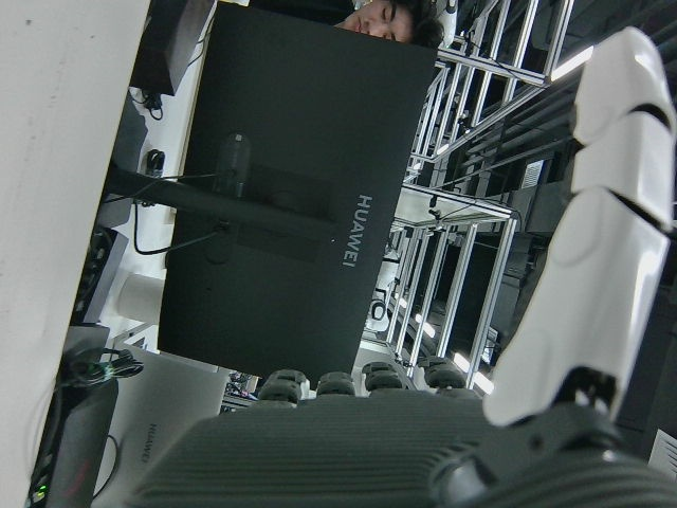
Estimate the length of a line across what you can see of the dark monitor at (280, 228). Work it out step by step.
Physical size ≈ 52.1 cm
Edges: (247, 371), (327, 27)
Size in the image = sqrt((327 - 247)^2 + (371 - 27)^2) = 353 px
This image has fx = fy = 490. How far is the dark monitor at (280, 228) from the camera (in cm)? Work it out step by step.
Distance from the camera = focal length * physical size / size in the image = 490 * 52.1 / 353 = 72.3 cm
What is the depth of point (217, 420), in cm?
10.0
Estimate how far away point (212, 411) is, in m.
0.849
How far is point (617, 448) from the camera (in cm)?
7.1
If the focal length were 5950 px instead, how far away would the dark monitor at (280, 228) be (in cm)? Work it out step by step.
Distance from the camera = focal length * physical size / size in the image = 5950 * 52.1 / 353 = 878.2 cm
